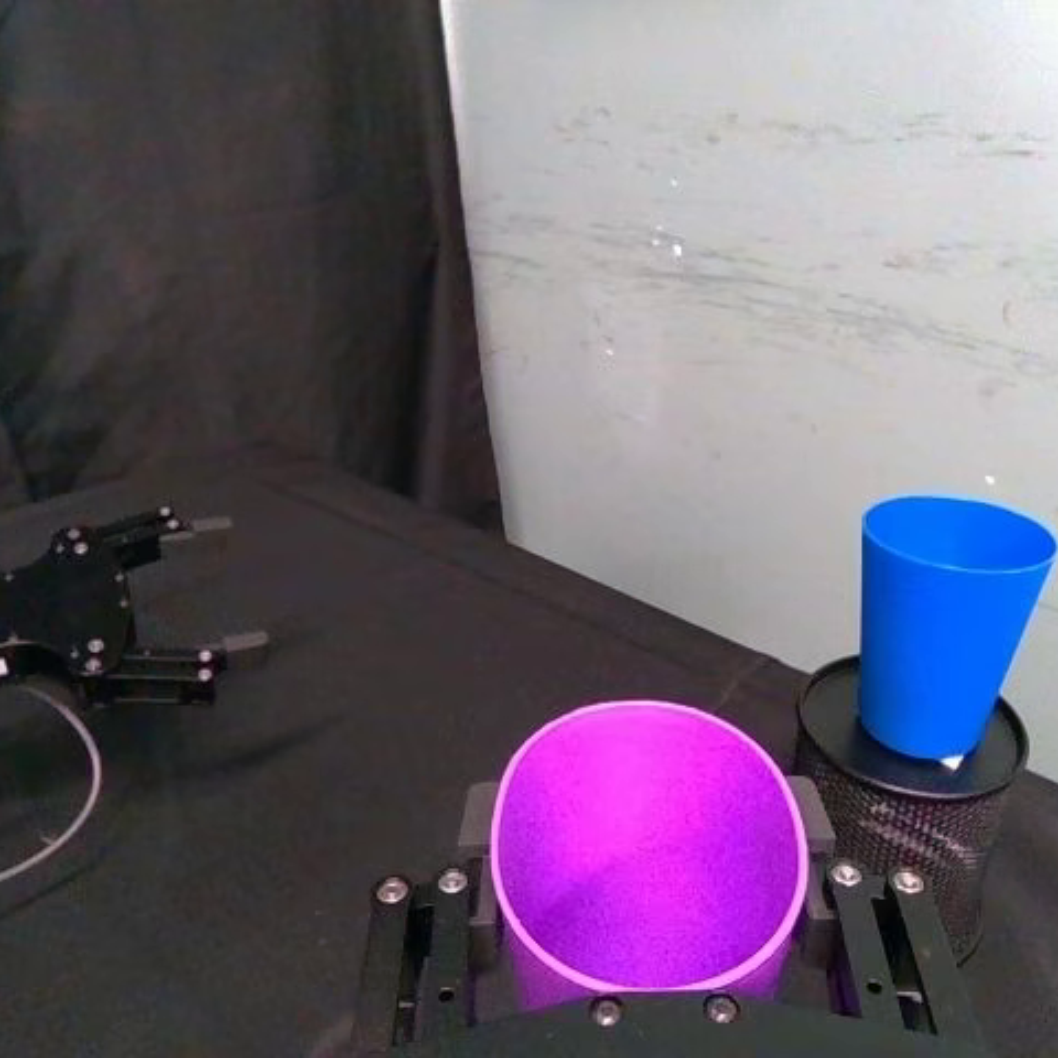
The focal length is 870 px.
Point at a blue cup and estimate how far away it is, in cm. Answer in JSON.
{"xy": [920, 589], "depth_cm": 28.1}
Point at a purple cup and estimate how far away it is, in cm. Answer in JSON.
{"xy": [651, 860], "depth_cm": 16.9}
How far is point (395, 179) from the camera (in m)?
0.89
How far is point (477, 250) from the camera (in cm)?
101.5
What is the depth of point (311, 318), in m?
0.87
